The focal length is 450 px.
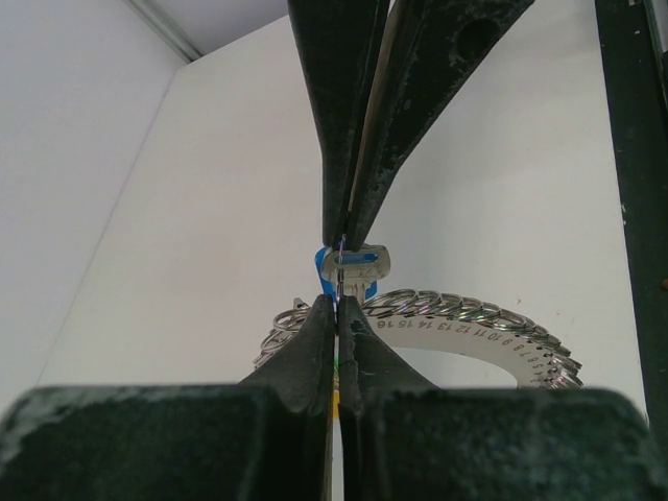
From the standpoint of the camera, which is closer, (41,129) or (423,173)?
(423,173)

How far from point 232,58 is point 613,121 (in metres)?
0.61

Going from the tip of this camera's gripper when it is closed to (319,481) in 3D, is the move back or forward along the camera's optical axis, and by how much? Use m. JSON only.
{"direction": "back", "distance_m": 0.088}

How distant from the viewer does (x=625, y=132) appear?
33.4 centimetres

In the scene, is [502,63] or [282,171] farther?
[282,171]

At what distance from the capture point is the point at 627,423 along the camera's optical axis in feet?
0.10

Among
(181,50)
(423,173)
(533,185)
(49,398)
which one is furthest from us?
(181,50)

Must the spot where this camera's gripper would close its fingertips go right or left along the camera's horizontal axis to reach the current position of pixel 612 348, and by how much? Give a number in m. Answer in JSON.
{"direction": "right", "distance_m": 0.169}

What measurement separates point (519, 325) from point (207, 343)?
0.37 metres

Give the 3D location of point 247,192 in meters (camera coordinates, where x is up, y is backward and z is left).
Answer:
(0.071, -0.557, 0.106)

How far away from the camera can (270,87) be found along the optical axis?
64.8 cm

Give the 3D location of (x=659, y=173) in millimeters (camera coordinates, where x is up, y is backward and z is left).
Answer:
(54, -308, -228)

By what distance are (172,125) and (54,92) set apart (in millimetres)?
173

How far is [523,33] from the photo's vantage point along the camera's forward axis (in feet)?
1.41

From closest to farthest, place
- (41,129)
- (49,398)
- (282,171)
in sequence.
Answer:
(49,398) → (282,171) → (41,129)

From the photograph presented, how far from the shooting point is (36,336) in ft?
2.05

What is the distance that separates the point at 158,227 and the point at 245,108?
212mm

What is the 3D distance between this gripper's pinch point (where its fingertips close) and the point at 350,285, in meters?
0.008

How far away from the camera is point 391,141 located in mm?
107

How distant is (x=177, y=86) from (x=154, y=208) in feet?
0.96

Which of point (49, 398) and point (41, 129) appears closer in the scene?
point (49, 398)

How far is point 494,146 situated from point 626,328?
7.30 inches

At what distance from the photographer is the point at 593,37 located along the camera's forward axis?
1.262ft

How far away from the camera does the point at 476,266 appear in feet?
1.13

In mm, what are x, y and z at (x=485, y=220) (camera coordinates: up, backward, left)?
(24, -358, -122)

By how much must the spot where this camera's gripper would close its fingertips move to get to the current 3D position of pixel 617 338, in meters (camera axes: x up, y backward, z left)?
(-0.036, -0.121, -0.173)

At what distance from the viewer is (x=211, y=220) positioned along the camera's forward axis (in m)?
0.57
